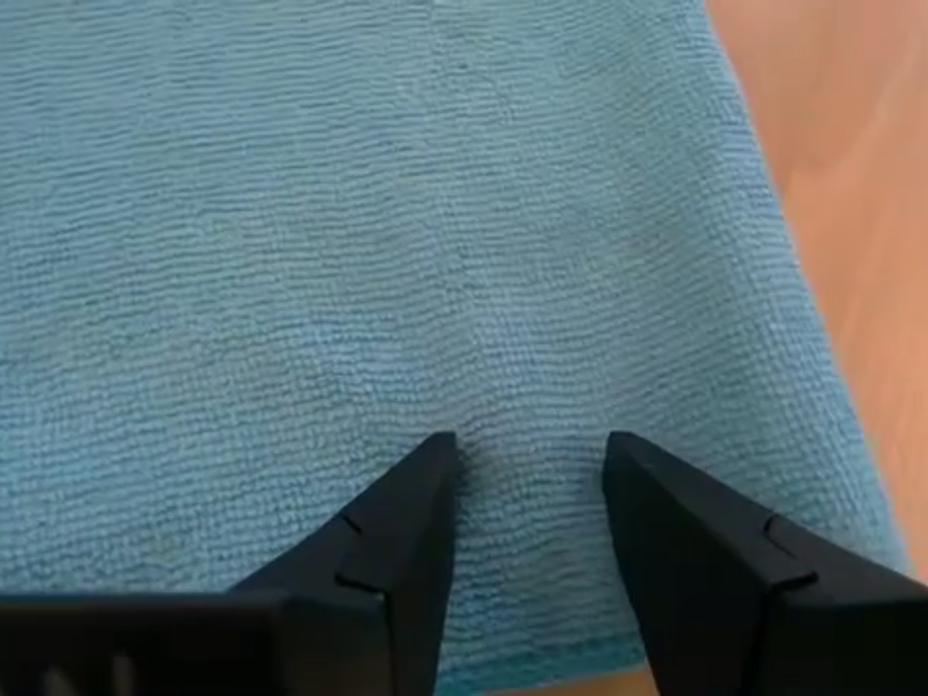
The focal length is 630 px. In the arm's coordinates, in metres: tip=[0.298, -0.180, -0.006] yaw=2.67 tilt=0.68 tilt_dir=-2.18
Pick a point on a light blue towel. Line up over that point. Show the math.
Light blue towel: at (254, 237)
Going straight down, the gripper lands at: (521, 468)
Error right in the picture ≈ -0.049 m
Error up in the picture ≈ 0.043 m
Picture right, in the arm's axes = (cos(yaw), sin(yaw)) = (cos(2.67), sin(2.67)) = (-0.891, 0.454)
Picture up, in the arm's axes = (-sin(yaw), cos(yaw)) = (-0.454, -0.891)
Move = error right × picture right + error up × picture up = -0.049 × (-0.891, 0.454) + 0.043 × (-0.454, -0.891) = (0.024, -0.061) m
New position = tip + move = (0.298, -0.180) + (0.024, -0.061) = (0.322, -0.241) m
Distance to move = √(0.024² + (-0.061)²) = 0.066 m
Lined up before moving (within 0.02 m)? 0.066 ≥ 0.02, so no
